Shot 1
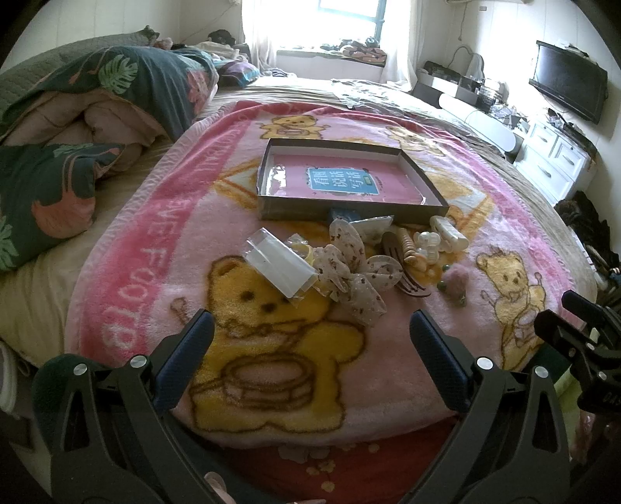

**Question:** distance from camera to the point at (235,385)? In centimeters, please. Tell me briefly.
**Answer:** The depth is 19.0 centimetres.

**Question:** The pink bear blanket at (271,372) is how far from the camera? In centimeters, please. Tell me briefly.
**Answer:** The camera is 19.8 centimetres from the pink bear blanket at (271,372).

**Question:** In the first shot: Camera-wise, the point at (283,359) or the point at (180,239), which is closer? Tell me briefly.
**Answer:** The point at (283,359) is in front.

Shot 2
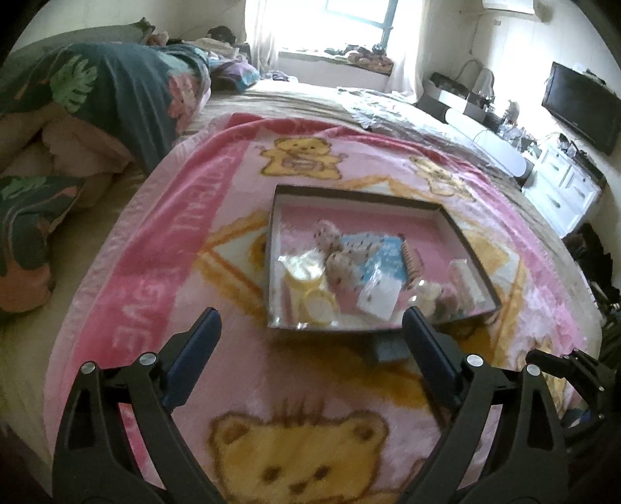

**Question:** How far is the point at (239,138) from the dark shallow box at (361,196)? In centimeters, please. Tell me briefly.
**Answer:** My estimate is 34.5 centimetres.

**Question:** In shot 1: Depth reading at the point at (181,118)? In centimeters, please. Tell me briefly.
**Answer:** Estimated at 46.2 centimetres.

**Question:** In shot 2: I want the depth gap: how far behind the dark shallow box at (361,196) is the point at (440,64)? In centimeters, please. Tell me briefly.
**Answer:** The point at (440,64) is farther by 156.2 centimetres.

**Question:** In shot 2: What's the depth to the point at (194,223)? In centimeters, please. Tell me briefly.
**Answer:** It's about 31.9 centimetres away.

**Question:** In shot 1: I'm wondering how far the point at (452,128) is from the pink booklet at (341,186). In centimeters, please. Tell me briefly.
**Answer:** Around 89.0 centimetres, point to point.

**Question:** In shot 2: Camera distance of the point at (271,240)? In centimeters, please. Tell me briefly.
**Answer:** The point at (271,240) sits about 28.0 centimetres away.

